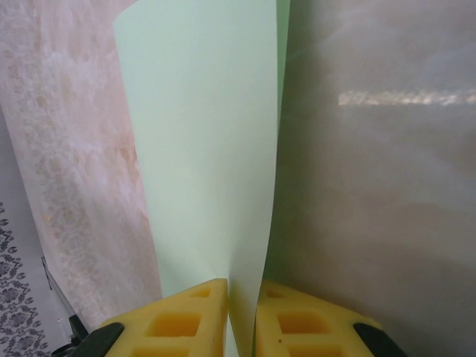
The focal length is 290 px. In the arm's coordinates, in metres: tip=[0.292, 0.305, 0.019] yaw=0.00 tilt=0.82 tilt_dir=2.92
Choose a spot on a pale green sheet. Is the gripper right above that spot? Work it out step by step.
Pale green sheet: pixel (198, 59)
Where the gripper would land: (240, 291)
Error right in the picture ≈ -0.026 m
Error up in the picture ≈ 0.071 m
Picture right, in the arm's axes = (cos(yaw), sin(yaw)) = (cos(0.00), sin(0.00)) = (1.000, 0.000)
Picture up, in the arm's axes = (-sin(yaw), cos(yaw)) = (0.000, 1.000)
Move = error right × picture right + error up × picture up = -0.026 × (1.000, 0.000) + 0.071 × (0.000, 1.000) = (-0.026, 0.071) m
New position = tip + move = (0.292, 0.305) + (-0.026, 0.071) = (0.266, 0.376) m
Length of the move = √((-0.026)² + 0.071²) = 0.076 m
Lined up (within 0.02 m)? 0.076 ≥ 0.02, so no
